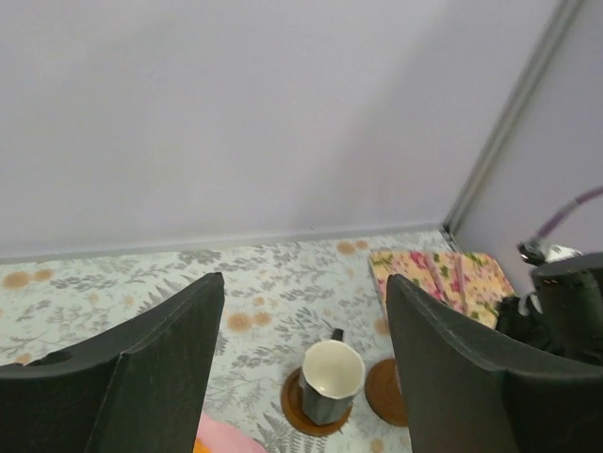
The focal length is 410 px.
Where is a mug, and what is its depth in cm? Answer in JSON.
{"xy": [334, 365], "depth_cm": 54.4}
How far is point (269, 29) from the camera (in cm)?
57.4
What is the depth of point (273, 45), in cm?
59.1
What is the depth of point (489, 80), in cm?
74.7
